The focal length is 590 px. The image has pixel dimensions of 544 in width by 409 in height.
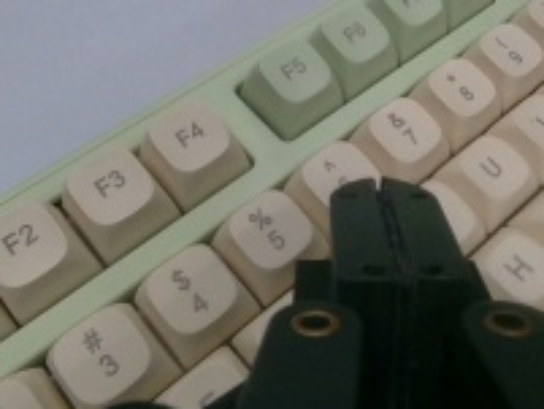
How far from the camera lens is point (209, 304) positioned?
11.0cm

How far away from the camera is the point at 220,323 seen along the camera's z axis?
4.33 inches

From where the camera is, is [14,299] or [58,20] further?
[58,20]

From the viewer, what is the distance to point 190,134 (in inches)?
4.92

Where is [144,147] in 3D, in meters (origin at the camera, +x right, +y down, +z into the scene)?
(-0.026, -0.012, 0.124)

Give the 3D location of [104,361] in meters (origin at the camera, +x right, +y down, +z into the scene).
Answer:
(-0.029, 0.027, 0.105)

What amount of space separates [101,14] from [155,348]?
13.5cm

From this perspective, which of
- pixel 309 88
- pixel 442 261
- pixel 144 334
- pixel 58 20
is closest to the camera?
pixel 442 261

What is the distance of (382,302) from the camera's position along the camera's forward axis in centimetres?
7.6

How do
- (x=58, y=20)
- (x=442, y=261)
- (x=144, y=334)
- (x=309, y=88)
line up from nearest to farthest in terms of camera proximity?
(x=442, y=261), (x=144, y=334), (x=309, y=88), (x=58, y=20)

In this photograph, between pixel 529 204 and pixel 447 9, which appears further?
pixel 447 9

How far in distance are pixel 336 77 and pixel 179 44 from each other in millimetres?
73

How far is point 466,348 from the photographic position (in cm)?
6.6

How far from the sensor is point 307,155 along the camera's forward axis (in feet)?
0.434

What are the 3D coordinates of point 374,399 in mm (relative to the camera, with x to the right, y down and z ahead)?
(13, 25, 76)

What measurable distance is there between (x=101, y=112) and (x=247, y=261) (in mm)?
89

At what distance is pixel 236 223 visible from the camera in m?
0.116

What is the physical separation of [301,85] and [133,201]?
0.045 m

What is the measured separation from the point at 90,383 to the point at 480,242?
0.081m

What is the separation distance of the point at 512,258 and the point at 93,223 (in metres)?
0.083

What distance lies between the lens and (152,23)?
198 mm

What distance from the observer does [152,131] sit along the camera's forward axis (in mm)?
124
